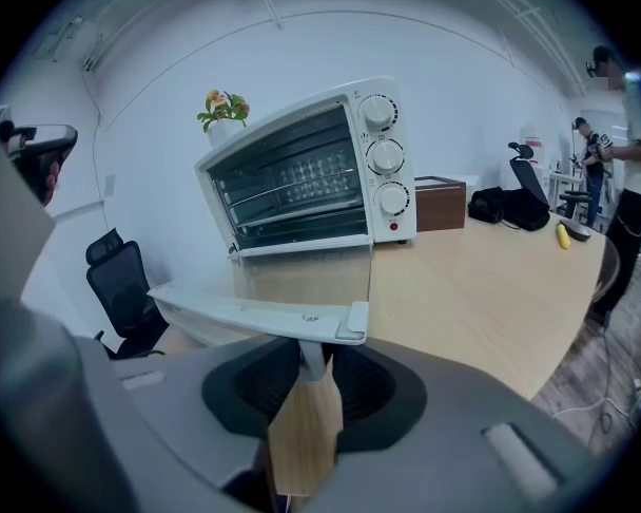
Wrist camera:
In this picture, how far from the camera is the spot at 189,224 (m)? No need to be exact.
0.95 metres.

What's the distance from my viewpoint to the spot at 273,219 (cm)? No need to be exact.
33 centimetres.

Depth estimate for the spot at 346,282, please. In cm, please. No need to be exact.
23 centimetres.

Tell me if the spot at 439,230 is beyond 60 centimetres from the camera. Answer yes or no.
No.

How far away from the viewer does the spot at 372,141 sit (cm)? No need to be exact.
19 centimetres.

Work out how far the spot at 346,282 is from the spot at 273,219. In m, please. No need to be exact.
0.21 metres.

